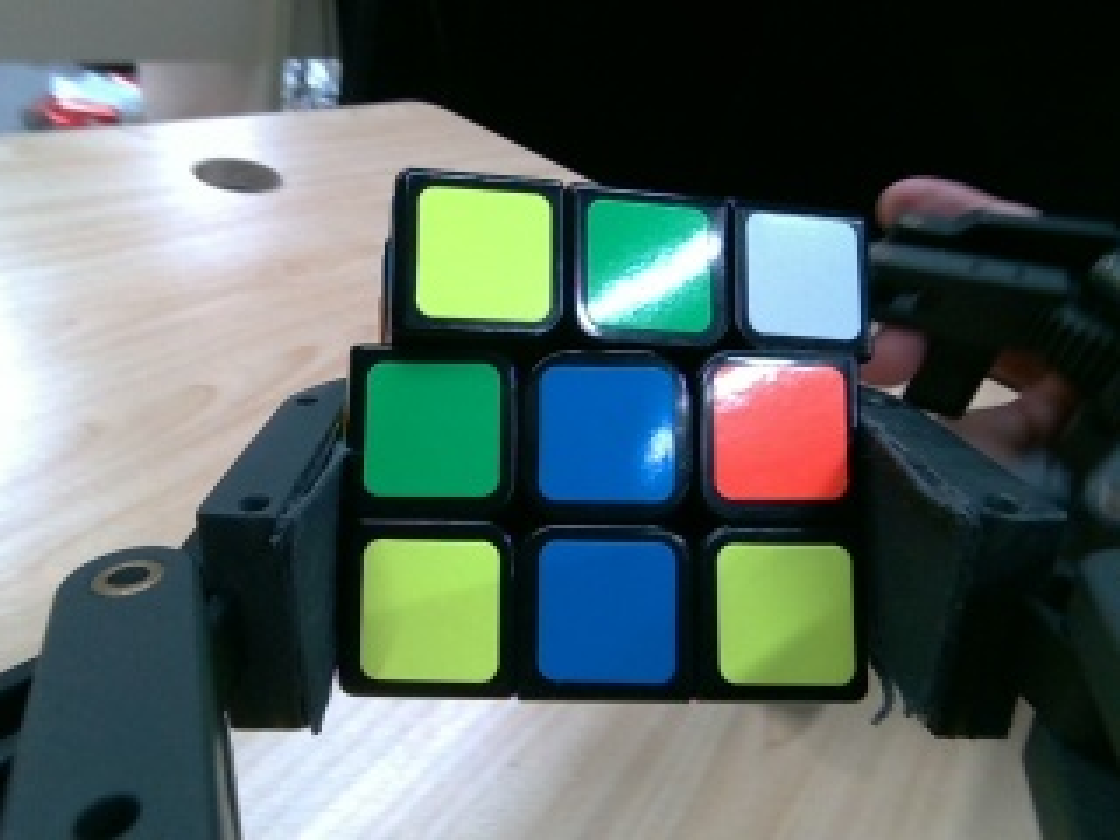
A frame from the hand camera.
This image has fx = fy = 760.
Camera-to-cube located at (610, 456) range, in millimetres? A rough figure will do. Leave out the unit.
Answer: 88
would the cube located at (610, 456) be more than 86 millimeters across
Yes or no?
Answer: No.
